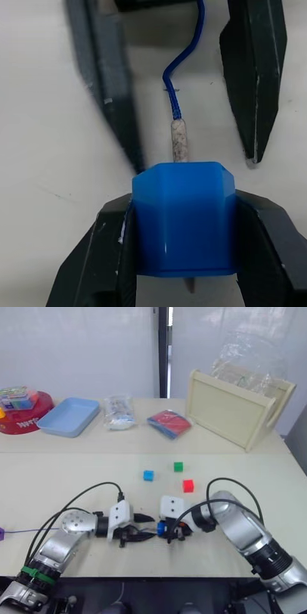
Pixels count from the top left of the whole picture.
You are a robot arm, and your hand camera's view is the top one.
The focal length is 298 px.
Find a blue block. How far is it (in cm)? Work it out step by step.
Position in the image: (182, 227)
Endpoints: (182, 162), (186, 277)
Apparent size = sqrt((186 - 182)**2 + (277 - 162)**2) = 115 px
Real size ~ 3.0 cm
Distance from the camera = focal length * real size / apparent size = 298 * 3.0 / 115 = 7.8 cm
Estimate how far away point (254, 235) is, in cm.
7.3
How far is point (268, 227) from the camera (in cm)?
6.9
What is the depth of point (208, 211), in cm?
7.7
